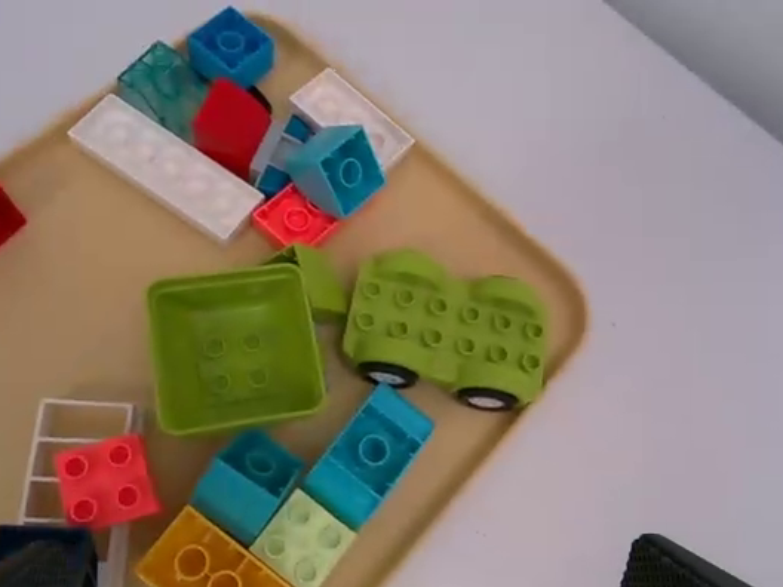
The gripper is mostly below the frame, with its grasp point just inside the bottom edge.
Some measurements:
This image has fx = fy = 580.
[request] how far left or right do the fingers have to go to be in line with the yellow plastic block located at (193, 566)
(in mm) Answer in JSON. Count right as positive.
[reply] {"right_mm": -61}
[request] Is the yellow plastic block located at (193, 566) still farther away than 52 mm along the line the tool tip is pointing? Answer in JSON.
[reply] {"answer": true}
